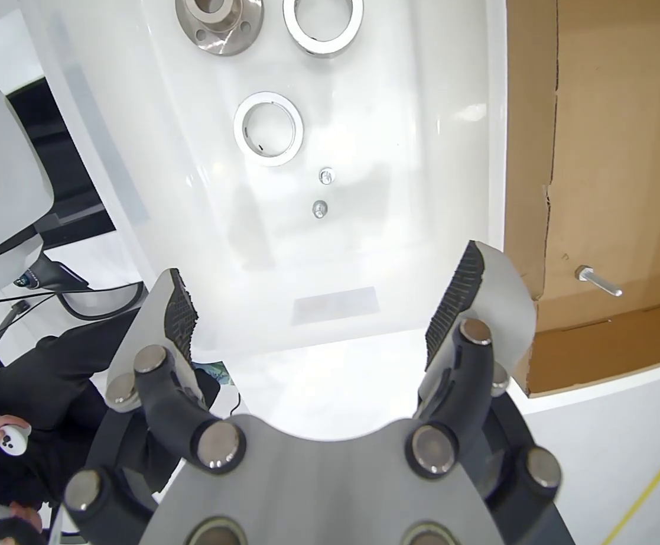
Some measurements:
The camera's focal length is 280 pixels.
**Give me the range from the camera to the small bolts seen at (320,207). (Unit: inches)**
9.1 inches

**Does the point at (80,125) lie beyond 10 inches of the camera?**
nope

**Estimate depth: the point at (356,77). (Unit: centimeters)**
18.8 centimeters

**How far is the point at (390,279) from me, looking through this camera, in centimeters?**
26.8 centimeters

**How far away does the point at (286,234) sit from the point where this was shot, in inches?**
9.7 inches

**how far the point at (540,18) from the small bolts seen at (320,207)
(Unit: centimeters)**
17.7 centimeters

